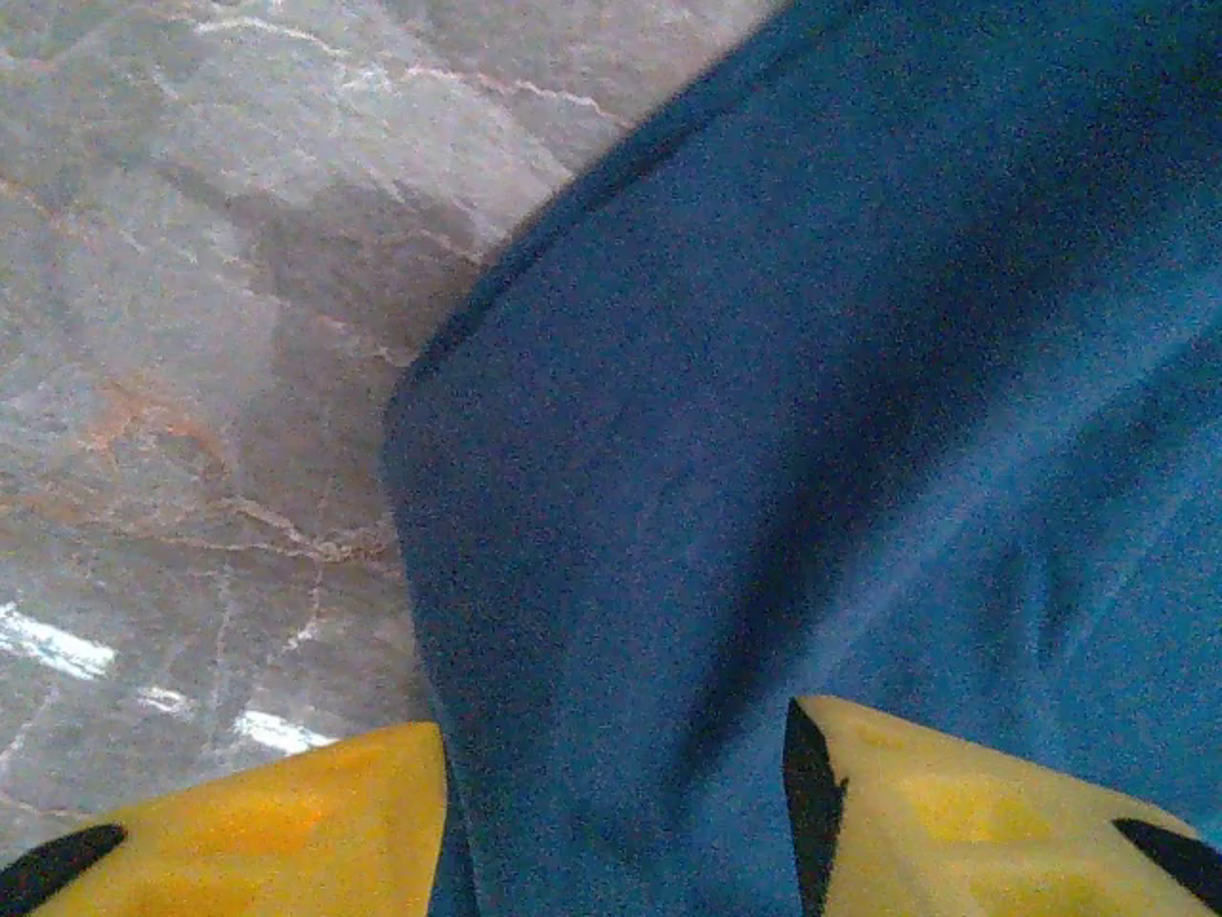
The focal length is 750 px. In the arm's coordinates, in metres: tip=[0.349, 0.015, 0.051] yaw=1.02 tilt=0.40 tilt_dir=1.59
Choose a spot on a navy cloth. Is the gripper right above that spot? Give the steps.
Navy cloth: at (833, 400)
Going straight down, the gripper lands at: (543, 623)
Gap right in the image: about 0.052 m
Gap up in the image: about 0.033 m
Image right, in the arm's axes = (cos(yaw), sin(yaw)) = (cos(1.02), sin(1.02)) = (0.523, 0.852)
Image up, in the arm's axes = (-sin(yaw), cos(yaw)) = (-0.852, 0.523)
Move = gap right * image right + gap up * image up = 0.052 * (0.523, 0.852) + 0.033 * (-0.852, 0.523) = (-0.001, 0.062) m
New position = tip + move = (0.349, 0.015) + (-0.001, 0.062) = (0.348, 0.077) m
Distance to move = sqrt((-0.001)^2 + 0.062^2) = 0.062 m
Lined up (within 0.02 m)? 0.062 >= 0.02, so no
